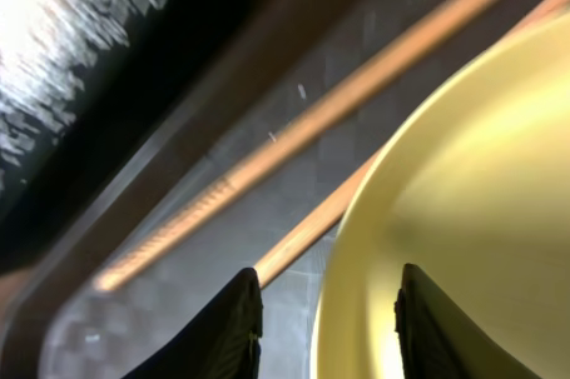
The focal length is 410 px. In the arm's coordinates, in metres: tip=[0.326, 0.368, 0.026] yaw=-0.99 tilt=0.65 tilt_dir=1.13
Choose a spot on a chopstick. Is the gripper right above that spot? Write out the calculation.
Chopstick: pixel (316, 224)
Going straight down, the gripper lands at: (357, 280)
Offset right in the image ≈ -0.014 m
Offset up in the image ≈ 0.017 m
Image right, in the arm's axes = (cos(yaw), sin(yaw)) = (cos(-0.99), sin(-0.99)) = (0.549, -0.836)
Image up, in the arm's axes = (-sin(yaw), cos(yaw)) = (0.836, 0.549)
Move = offset right × image right + offset up × image up = -0.014 × (0.549, -0.836) + 0.017 × (0.836, 0.549) = (0.007, 0.021) m
New position = tip + move = (0.326, 0.368) + (0.007, 0.021) = (0.333, 0.389) m
Distance to move = √(0.007² + 0.021²) = 0.022 m
Lined up (within 0.02 m)? 0.022 ≥ 0.02, so no
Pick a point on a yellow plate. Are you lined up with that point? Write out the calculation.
Yellow plate: pixel (544, 190)
Going straight down, the gripper lands at: (357, 280)
Offset right in the image ≈ 0.051 m
Offset up in the image ≈ 0.027 m
Image right, in the arm's axes = (cos(yaw), sin(yaw)) = (cos(-0.99), sin(-0.99)) = (0.549, -0.836)
Image up, in the arm's axes = (-sin(yaw), cos(yaw)) = (0.836, 0.549)
Move = offset right × image right + offset up × image up = 0.051 × (0.549, -0.836) + 0.027 × (0.836, 0.549) = (0.051, -0.028) m
New position = tip + move = (0.326, 0.368) + (0.051, -0.028) = (0.377, 0.340) m
Distance to move = √(0.051² + (-0.028)²) = 0.058 m
Lined up (within 0.02 m)? 0.058 ≥ 0.02, so no
